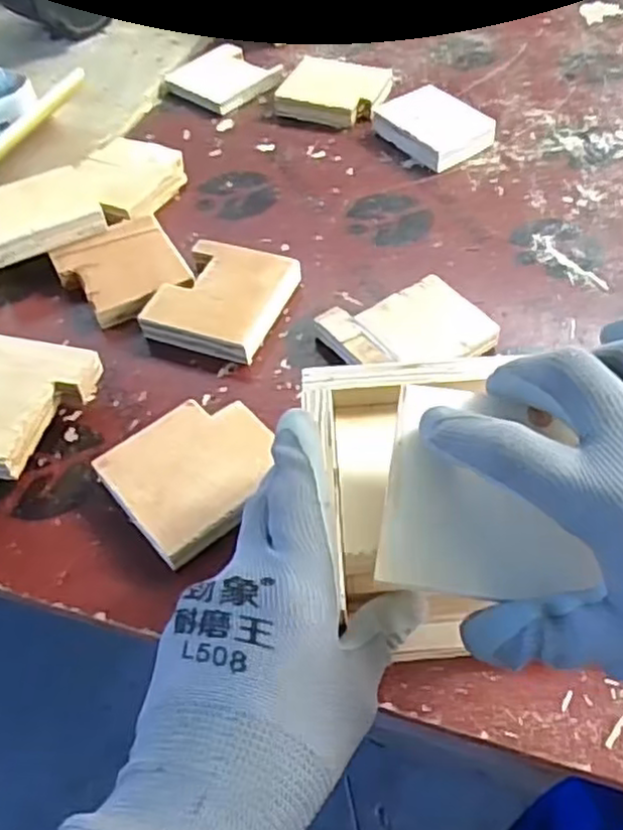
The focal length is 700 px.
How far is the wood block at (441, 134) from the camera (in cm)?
63.2
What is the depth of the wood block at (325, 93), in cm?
67.9
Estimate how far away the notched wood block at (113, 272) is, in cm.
53.1
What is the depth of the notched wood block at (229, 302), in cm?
50.2
